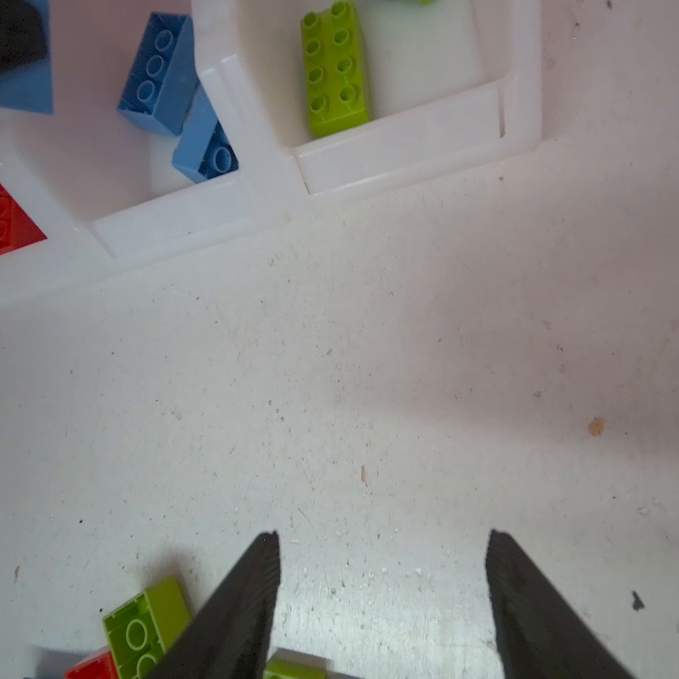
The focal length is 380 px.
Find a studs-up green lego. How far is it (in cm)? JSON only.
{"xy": [336, 81], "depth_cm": 20.0}
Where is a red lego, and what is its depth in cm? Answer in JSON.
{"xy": [8, 230], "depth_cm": 25.6}
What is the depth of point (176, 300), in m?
0.240
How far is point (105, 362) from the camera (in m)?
0.250
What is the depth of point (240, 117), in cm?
16.1
